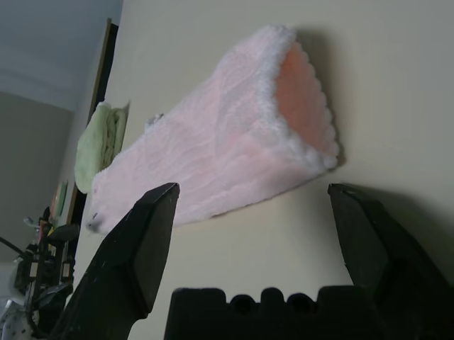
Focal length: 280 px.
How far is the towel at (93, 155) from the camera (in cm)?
57.0
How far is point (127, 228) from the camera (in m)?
0.088
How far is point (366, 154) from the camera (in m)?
0.134
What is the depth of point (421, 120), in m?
0.117
